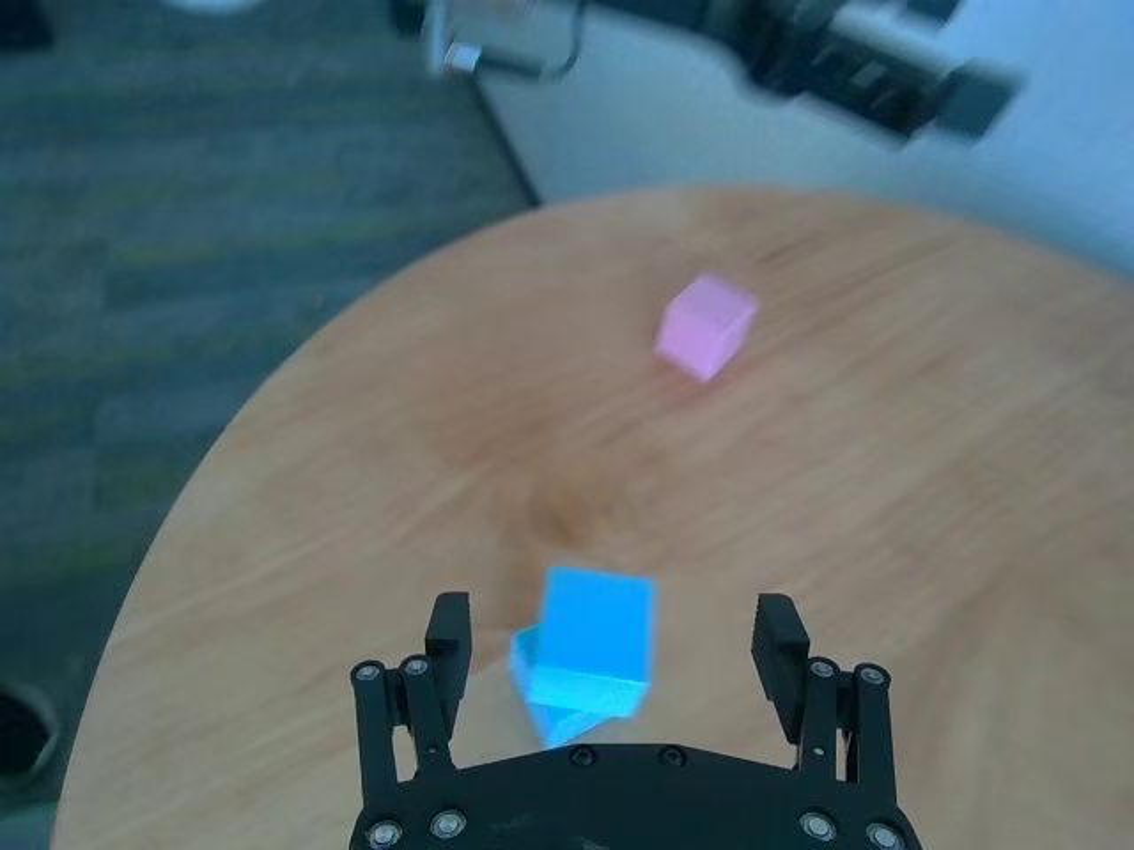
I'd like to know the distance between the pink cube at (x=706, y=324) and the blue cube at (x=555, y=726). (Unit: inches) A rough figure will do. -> 7
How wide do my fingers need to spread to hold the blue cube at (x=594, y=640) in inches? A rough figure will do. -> 1
